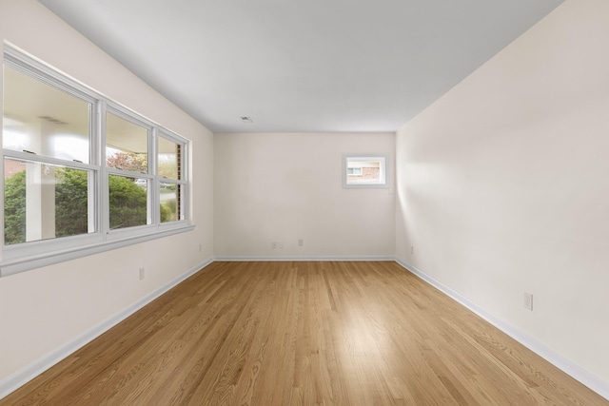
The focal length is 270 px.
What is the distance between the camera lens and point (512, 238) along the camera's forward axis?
2.42 m

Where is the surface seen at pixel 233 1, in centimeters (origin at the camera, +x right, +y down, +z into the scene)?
(-49, -140, 188)

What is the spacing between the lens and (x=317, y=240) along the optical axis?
5.54 m

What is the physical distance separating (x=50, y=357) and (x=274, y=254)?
3.79 metres

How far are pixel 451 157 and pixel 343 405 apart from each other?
303 centimetres

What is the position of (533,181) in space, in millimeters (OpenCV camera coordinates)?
(1862, -178, 2199)

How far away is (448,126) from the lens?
348 cm

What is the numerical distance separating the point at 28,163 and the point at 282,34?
2150mm

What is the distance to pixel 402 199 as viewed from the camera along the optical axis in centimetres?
516

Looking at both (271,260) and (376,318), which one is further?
(271,260)

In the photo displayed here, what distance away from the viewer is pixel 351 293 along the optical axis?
3531mm

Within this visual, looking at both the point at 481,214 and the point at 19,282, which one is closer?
the point at 19,282

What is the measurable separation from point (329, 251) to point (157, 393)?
13.5 feet

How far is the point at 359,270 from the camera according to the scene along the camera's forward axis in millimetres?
4719

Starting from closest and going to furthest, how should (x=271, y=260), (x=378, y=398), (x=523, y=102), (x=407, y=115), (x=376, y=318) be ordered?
(x=378, y=398) → (x=523, y=102) → (x=376, y=318) → (x=407, y=115) → (x=271, y=260)

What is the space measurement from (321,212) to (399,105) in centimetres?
251

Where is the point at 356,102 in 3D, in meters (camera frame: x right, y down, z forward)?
(0.73, -1.41, 3.79)

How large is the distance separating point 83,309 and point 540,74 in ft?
13.6

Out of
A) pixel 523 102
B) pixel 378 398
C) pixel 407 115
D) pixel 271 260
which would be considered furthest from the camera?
pixel 271 260

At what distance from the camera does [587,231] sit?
1.78m

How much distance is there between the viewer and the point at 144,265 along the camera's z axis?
124 inches

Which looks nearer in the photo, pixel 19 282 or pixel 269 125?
pixel 19 282

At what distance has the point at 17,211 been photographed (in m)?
1.87
